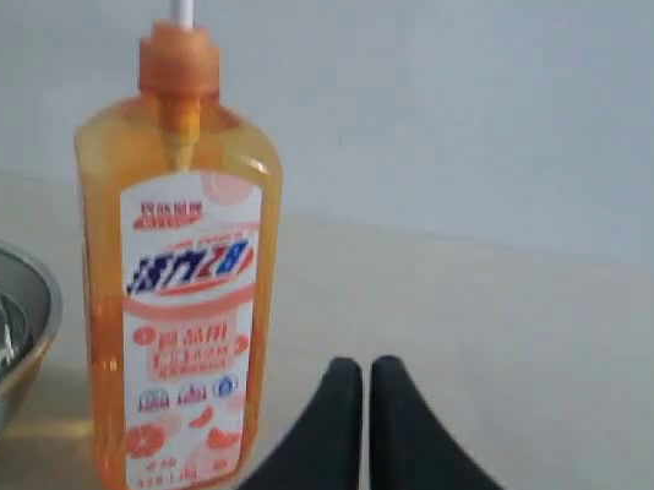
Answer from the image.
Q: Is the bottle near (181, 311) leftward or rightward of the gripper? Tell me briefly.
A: I'd say left.
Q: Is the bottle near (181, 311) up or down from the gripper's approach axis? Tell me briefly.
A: It's down in the gripper's frame.
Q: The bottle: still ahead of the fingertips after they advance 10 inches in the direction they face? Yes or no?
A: No
